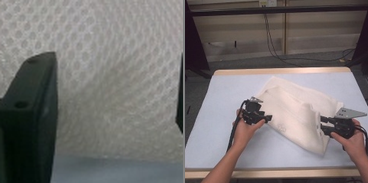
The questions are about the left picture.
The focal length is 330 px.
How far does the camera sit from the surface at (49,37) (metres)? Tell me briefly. Looks like 0.133 m.
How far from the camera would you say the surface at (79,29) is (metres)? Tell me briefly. Around 0.138 m.
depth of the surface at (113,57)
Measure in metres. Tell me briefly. About 0.141 m.
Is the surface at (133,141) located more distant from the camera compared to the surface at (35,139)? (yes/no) Yes
